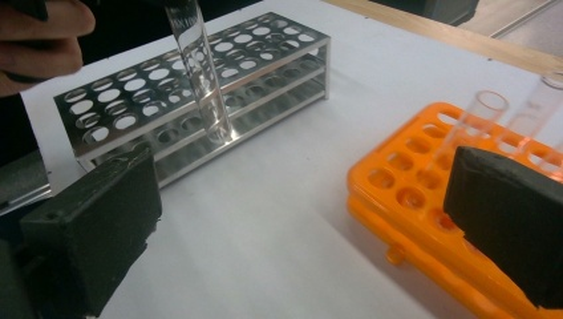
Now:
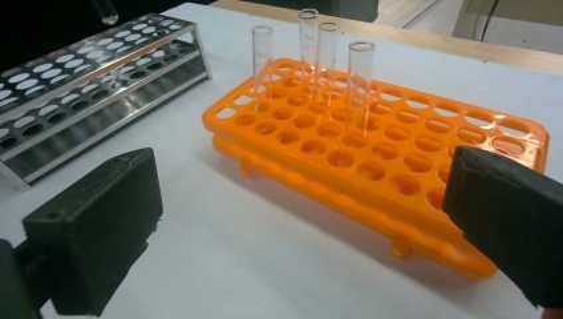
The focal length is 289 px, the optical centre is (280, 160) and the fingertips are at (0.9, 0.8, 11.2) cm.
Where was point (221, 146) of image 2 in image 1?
[358, 212]
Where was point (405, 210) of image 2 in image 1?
out of view
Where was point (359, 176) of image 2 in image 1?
out of view
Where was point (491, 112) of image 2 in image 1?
out of view
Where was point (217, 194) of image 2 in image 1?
[349, 276]
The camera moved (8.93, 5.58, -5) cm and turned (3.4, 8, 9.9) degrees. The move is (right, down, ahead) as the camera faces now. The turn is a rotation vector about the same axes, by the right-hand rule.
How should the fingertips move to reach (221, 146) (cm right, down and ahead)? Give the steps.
Same point in image 1: (358, 212)
Lens distortion: small
Without the rotation = (358, 212) rotated by (-3.4, -8, -9.9) degrees = (326, 217)
Parallax in x = 326 - 221 = 105 px
Pixels from centre = 326 - 280 = 46 px
Depth = (focal length * move right - pixels from centre * move ahead) / parallax = (289 * 8.93 - 46 * (-5)) / 105 = (2580.77 - (-230)) / 105 = 2810.77 / 105 = 26.8 cm
Right of the camera = (x - centre x) * depth / focal length = (221 - 280) * 26.8 / 289 = -5.5 cm
Down from the camera = (y - centre y) * depth / focal length = (146 - 160) * 26.8 / 289 = -1.3 cm
Offset = (right, down, depth) - fingertips = (-5.5, -1.3, 26.8) - (0.9, 0.8, 11.2) = (-6.4, -2.1, 15.6) cm
Between the fingers? no
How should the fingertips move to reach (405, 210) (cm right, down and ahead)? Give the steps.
Same point in image 1: out of view, so can't triangulate
Estimated depth ≈ 16.9 cm
Right of the camera = (x - centre x) * depth / focal length = (405 - 280) * 16.9 / 289 = 7.3 cm
Down from the camera = (y - centre y) * depth / focal length = (210 - 160) * 16.9 / 289 = 2.9 cm
Offset = (right, down, depth) - fingertips = (7.3, 2.9, 16.9) - (0.9, 0.8, 11.2) = (6.4, 2.1, 5.7) cm
Between the fingers? no
